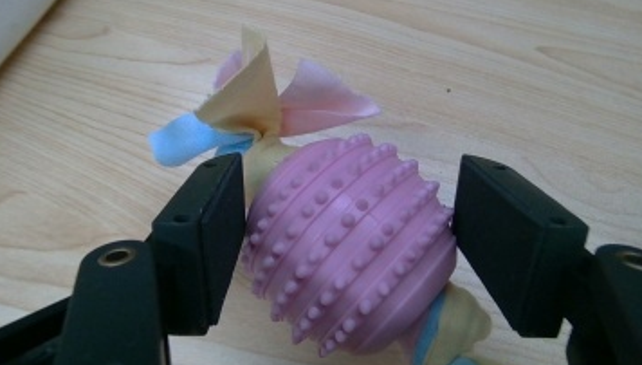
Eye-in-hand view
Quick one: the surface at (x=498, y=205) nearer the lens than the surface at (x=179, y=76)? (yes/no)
yes
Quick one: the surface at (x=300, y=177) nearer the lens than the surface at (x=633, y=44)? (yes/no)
yes
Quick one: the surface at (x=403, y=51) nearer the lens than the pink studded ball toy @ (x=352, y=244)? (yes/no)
no
